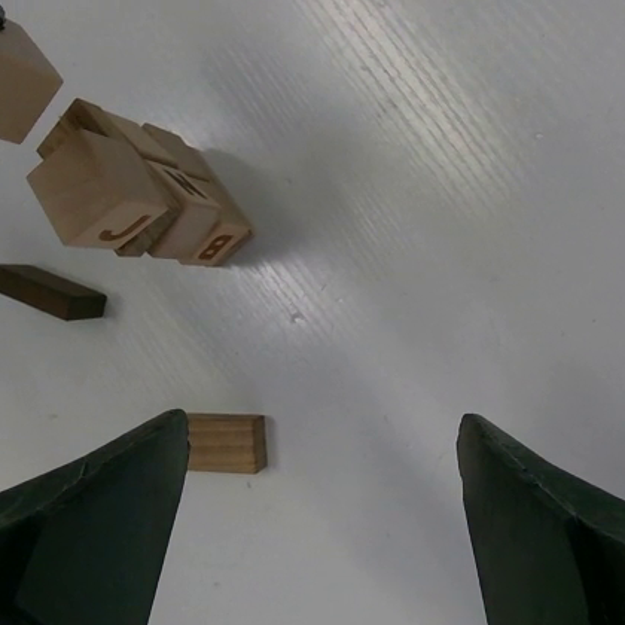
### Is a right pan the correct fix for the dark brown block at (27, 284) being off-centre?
no

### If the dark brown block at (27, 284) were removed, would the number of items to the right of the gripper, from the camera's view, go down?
no

